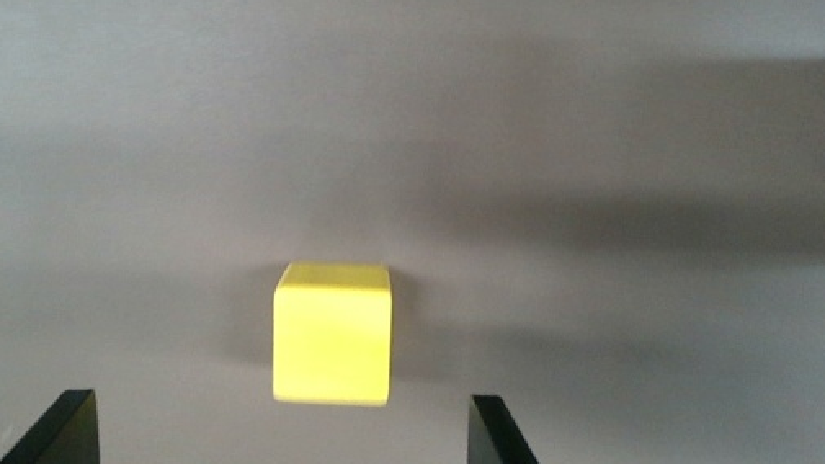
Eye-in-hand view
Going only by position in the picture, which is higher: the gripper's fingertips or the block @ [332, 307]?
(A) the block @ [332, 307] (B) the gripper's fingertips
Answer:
(A)
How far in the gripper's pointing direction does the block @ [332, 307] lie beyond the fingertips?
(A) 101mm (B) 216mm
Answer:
(A)
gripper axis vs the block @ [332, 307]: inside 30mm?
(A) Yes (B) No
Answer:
(A)
